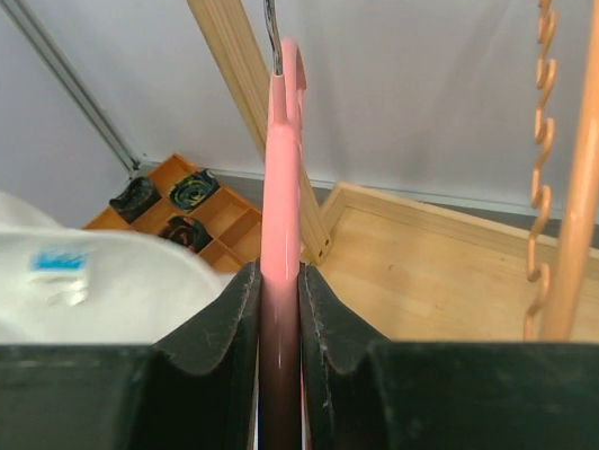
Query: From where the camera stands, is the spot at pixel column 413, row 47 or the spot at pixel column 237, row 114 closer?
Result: spot at pixel column 413, row 47
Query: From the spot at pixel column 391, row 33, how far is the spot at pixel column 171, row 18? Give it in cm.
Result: 33.1
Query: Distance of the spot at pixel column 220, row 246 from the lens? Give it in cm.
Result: 74.4
